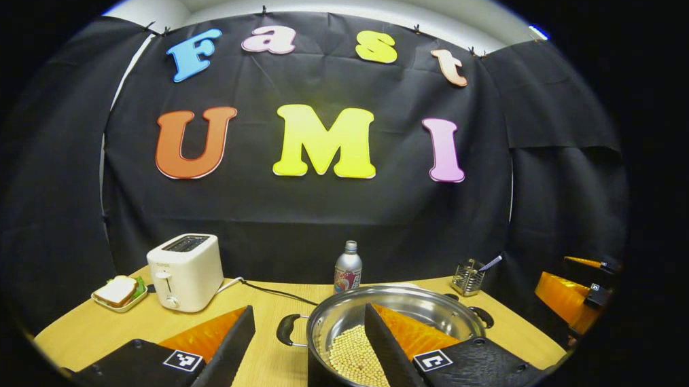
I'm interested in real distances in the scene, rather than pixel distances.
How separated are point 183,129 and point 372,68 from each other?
77.5cm

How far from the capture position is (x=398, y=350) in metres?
0.074

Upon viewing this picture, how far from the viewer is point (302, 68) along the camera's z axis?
2.287 feet

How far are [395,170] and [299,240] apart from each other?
43.4 centimetres

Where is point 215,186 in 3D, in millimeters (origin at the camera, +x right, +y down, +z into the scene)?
(-413, -37, 616)

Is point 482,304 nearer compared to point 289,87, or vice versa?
point 482,304

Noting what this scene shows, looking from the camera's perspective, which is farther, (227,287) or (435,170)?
(435,170)

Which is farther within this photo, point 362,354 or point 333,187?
point 333,187

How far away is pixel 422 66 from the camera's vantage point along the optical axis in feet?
2.675

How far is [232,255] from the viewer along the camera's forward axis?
2.033 feet

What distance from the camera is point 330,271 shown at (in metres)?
0.701

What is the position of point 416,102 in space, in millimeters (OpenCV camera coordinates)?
(308, -434, 798)

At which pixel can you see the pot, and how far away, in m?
(355, 356), 0.215 m

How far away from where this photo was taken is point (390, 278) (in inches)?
29.28

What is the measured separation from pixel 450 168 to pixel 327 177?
1.557 ft

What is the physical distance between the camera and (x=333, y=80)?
730 millimetres

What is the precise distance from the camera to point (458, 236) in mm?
739

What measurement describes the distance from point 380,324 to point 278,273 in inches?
25.14
